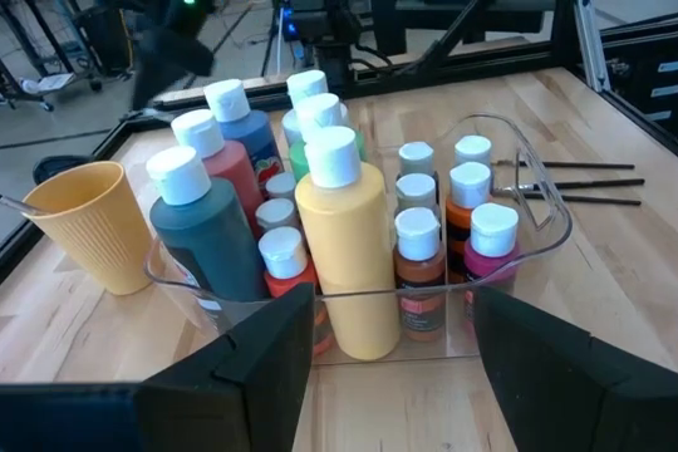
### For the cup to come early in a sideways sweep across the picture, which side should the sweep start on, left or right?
left

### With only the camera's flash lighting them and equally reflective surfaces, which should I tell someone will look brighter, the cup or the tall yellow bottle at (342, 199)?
the tall yellow bottle

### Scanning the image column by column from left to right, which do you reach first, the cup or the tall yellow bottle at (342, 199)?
the cup

